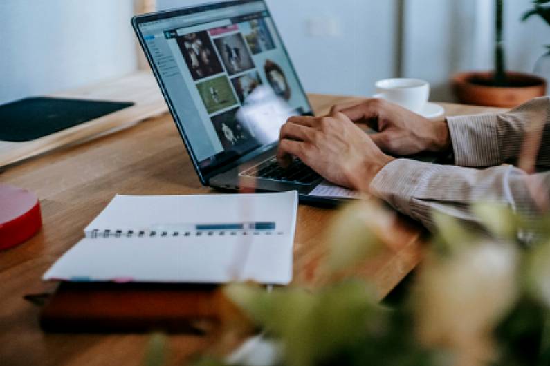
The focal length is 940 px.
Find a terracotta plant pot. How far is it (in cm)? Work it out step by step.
Pixel: (497, 94)
Opposite edges: (454, 88), (545, 89)
Size in pixels = √((545 − 454)² + (89 − 88)²) = 91 px
Physical size ≈ 21.4 cm
Depth = focal length × physical size / size in pixels = 940 × 21.4 / 91 = 221.1 cm
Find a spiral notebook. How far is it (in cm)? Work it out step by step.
Pixel: (186, 241)
Opposite edges: (43, 276), (294, 230)
Size in pixels = √((294 − 43)² + (276 − 230)²) = 255 px
Physical size ≈ 23.2 cm
Depth = focal length × physical size / size in pixels = 940 × 23.2 / 255 = 85.5 cm
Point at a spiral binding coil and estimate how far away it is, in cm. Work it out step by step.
Pixel: (176, 233)
Opposite edges: (91, 234), (283, 233)
Size in pixels = √((283 − 91)² + (234 − 233)²) = 192 px
Physical size ≈ 18.0 cm
Depth = focal length × physical size / size in pixels = 940 × 18.0 / 192 = 88.1 cm
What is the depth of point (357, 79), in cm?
256.8
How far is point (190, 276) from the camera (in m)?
0.786
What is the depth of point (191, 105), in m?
1.083
